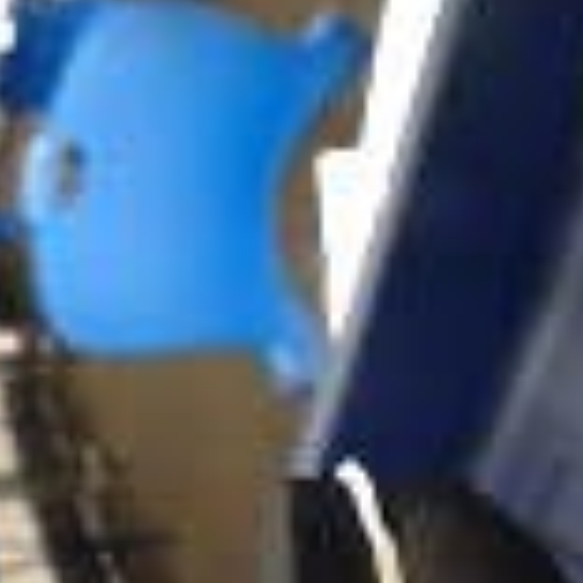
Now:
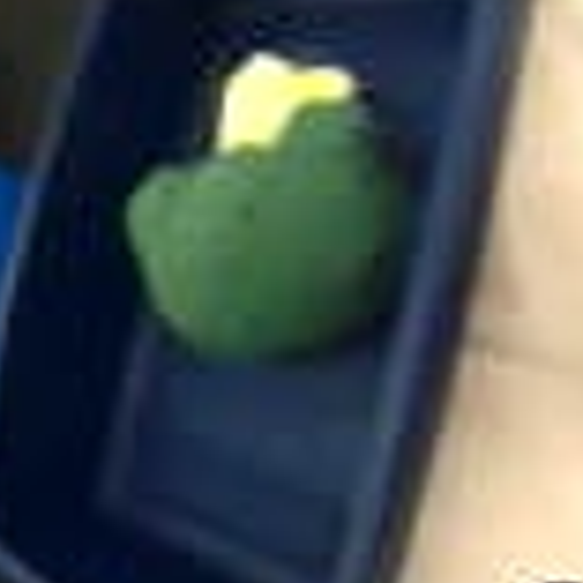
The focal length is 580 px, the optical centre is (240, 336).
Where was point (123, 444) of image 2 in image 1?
[511, 475]
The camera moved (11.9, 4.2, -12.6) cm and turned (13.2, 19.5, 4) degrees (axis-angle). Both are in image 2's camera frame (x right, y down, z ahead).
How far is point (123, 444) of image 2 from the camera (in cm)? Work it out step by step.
Match in image 1: (511, 475)
Lens distortion: too large to triangulate
Depth by eye: about 37.3 cm
